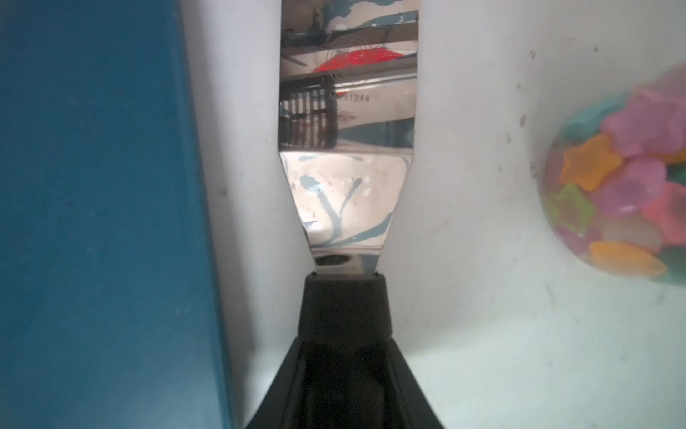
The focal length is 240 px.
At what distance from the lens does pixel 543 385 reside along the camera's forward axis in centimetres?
11.4

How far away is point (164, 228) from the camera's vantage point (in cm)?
9.7

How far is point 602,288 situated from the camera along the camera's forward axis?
11.9 centimetres

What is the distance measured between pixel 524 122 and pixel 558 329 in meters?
0.095

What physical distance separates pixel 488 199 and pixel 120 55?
0.171m

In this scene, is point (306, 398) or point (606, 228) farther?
point (606, 228)

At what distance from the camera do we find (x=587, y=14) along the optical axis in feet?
0.416

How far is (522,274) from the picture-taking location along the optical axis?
0.381 feet

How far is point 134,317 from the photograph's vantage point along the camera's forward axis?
9.5 cm

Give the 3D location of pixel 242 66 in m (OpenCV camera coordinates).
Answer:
(-0.045, -0.060, 0.106)

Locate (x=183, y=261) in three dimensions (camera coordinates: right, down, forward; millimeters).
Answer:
(-65, 19, 97)

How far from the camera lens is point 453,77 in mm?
118

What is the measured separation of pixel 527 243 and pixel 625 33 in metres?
0.121

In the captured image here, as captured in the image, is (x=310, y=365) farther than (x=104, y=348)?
No

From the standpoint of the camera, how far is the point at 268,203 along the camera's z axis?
4.14 inches

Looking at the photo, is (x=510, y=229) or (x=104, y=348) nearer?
(x=104, y=348)

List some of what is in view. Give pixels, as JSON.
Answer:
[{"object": "metal spatula", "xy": [348, 148]}]

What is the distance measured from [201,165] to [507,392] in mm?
168
